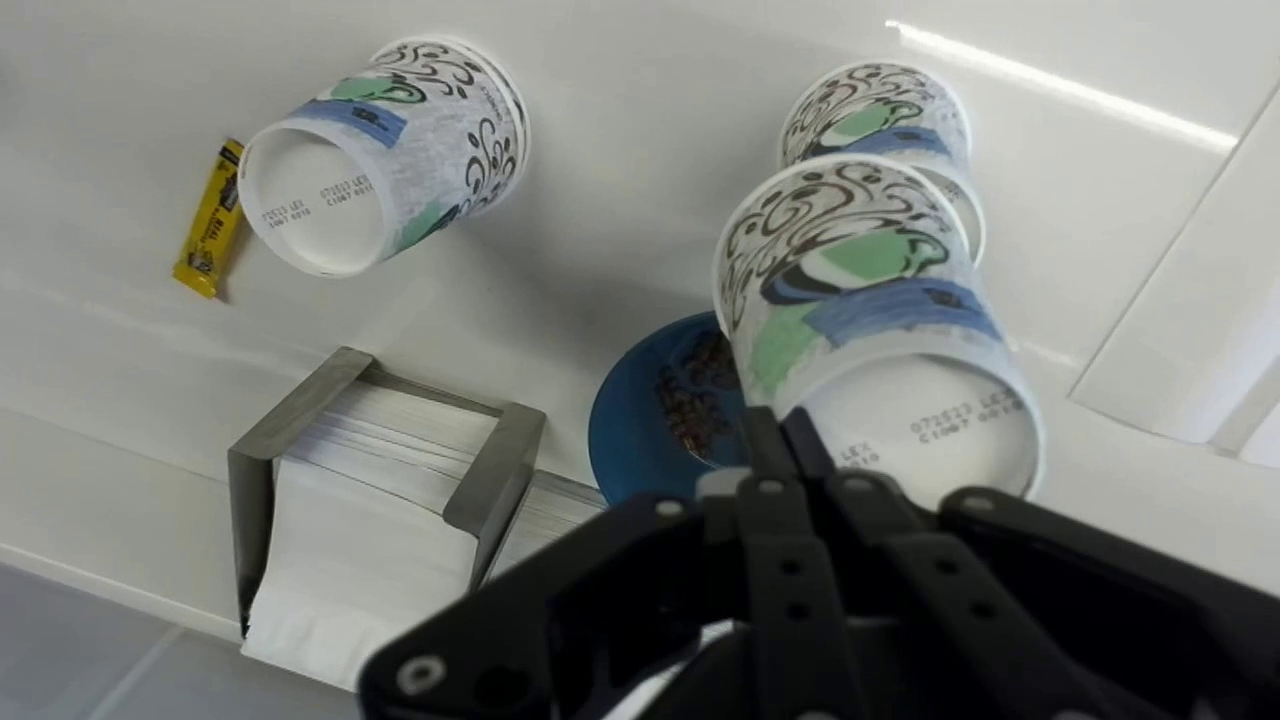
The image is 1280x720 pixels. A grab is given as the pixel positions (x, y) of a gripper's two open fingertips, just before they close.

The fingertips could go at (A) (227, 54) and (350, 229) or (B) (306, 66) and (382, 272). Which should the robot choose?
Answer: B

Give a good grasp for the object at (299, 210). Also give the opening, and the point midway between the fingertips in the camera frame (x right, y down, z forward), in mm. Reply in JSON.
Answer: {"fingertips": [[298, 72], [433, 261]], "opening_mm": 87, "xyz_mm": [-113, -79, 300]}

